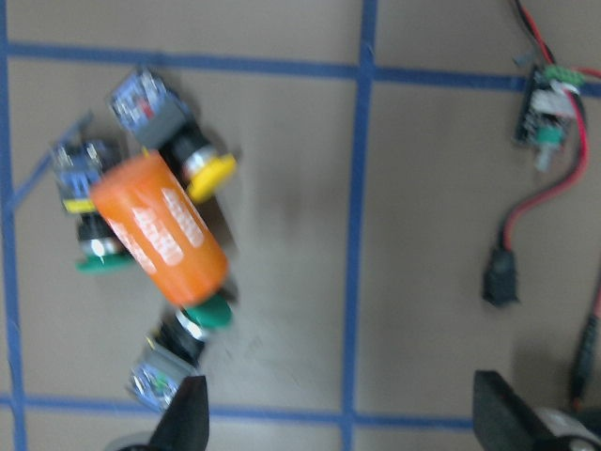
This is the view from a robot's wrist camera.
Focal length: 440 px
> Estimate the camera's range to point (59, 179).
0.260 m
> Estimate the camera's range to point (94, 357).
0.314 m
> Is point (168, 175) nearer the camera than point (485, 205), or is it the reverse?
point (168, 175)
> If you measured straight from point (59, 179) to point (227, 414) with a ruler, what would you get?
0.199 m
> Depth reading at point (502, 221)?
0.303 m
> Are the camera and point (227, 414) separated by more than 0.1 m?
yes
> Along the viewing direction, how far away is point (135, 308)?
0.309 m
